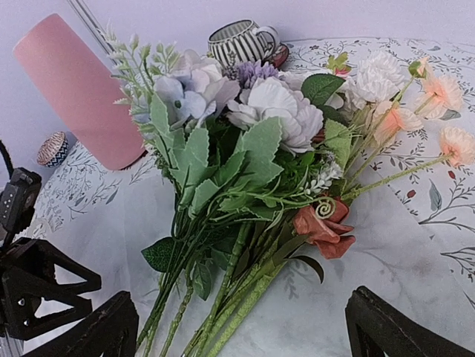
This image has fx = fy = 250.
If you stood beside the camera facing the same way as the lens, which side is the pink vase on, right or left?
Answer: left
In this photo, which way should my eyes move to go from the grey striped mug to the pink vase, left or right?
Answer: left
